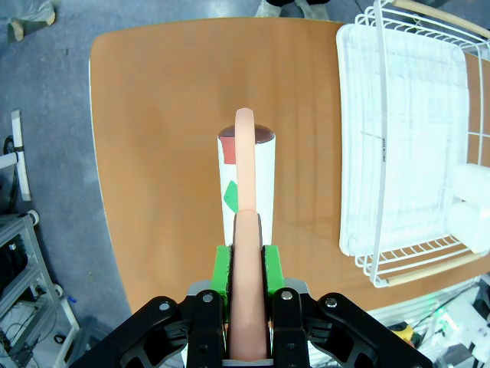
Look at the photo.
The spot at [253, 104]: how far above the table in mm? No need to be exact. 0 millimeters
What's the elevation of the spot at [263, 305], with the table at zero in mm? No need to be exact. 354 millimeters
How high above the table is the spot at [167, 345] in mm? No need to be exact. 370 millimeters
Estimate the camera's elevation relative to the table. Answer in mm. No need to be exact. 446 millimeters
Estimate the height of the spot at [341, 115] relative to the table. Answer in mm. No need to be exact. 0 millimeters
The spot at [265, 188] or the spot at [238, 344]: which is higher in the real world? the spot at [238, 344]
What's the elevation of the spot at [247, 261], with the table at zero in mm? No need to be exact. 333 millimeters
